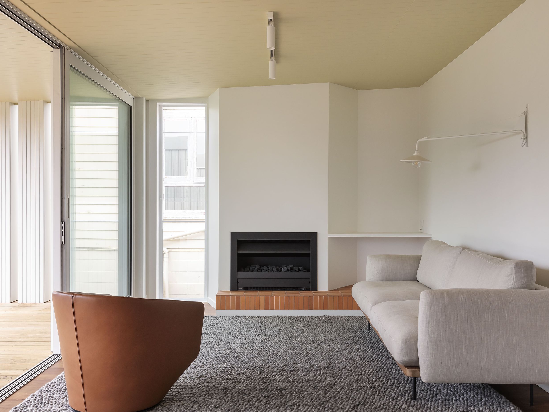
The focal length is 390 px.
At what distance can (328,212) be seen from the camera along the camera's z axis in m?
4.47

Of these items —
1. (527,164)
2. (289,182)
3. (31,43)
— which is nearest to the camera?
(527,164)

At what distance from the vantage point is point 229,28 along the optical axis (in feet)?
10.0

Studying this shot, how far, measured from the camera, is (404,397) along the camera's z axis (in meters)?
2.35

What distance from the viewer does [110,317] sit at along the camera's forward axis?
1.99m

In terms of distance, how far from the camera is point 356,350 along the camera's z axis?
10.3 ft

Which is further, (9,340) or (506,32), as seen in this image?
(9,340)

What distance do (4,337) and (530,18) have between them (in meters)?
4.95

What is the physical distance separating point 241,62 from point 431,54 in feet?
5.88

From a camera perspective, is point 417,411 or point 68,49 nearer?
point 417,411

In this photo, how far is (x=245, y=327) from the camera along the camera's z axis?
148 inches

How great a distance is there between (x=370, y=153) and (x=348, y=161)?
12.4 inches

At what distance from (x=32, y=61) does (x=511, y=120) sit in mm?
4216

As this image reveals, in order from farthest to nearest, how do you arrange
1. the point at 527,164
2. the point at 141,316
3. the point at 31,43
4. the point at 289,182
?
the point at 289,182 > the point at 31,43 > the point at 527,164 > the point at 141,316

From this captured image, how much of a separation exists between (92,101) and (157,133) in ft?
4.17

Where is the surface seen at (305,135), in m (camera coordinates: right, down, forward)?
(0.36, -0.81, 4.48)

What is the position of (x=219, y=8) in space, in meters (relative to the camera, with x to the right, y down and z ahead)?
(-0.39, -1.38, 2.73)

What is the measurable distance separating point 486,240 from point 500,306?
3.84ft

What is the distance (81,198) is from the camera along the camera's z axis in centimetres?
356

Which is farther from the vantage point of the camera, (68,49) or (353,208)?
(353,208)

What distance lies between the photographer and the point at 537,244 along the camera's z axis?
8.29ft

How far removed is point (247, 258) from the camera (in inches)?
185

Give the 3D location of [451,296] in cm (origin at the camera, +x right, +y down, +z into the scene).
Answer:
(98, 50, 214)
